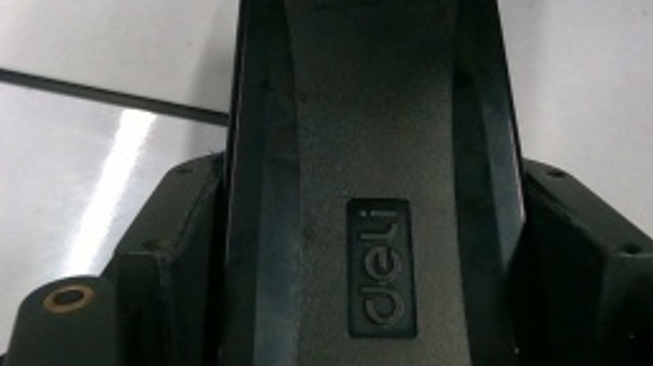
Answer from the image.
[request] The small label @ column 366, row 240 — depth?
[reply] 0.08 m
